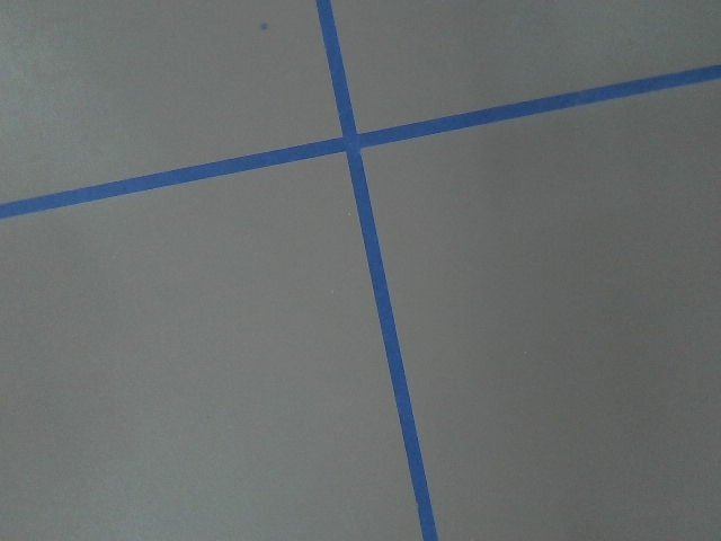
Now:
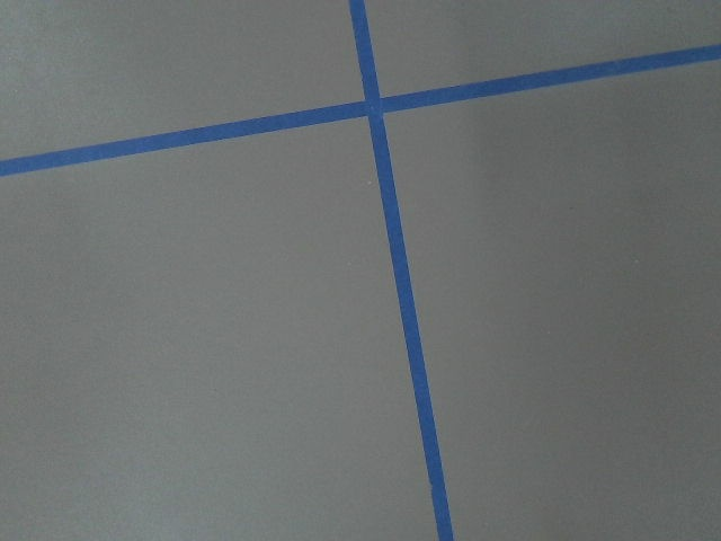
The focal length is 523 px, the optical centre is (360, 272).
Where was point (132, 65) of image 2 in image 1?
[122, 111]
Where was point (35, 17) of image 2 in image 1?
[29, 68]
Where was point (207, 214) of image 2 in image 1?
[197, 248]
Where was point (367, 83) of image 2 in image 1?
[345, 121]
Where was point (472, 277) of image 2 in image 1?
[449, 300]
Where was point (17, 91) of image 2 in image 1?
[15, 139]
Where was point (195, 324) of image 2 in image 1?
[188, 352]
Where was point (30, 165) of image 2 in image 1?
[29, 207]
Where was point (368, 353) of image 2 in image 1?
[353, 374]
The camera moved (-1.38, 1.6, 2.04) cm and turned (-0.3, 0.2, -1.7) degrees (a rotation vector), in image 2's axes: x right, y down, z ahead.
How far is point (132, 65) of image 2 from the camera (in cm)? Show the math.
In image 1: (122, 111)
Lens distortion: small
With the camera's turn undone = (122, 111) rotated by (0.3, -0.2, 1.7) degrees = (124, 101)
Parallax in y = 101 - 65 = 36 px
Pixels from centre = 101 - 272 = -171 px
Depth = (focal length × move down - pixels from centre × move ahead) / parallax = (523 × 1.6 - (-171) × 2.04) / 36 = (836.8 - (-348.84)) / 36 = 1185.64 / 36 = 32.9 cm
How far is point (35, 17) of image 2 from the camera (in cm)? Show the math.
In image 1: (29, 68)
Lens distortion: small
With the camera's turn undone = (29, 68) rotated by (0.3, -0.2, 1.7) degrees = (32, 55)
Parallax in y = 55 - 17 = 38 px
Pixels from centre = 55 - 272 = -217 px
Depth = (focal length × move down - pixels from centre × move ahead) / parallax = (523 × 1.6 - (-217) × 2.04) / 38 = (836.8 - (-442.68)) / 38 = 1279.48 / 38 = 33.7 cm
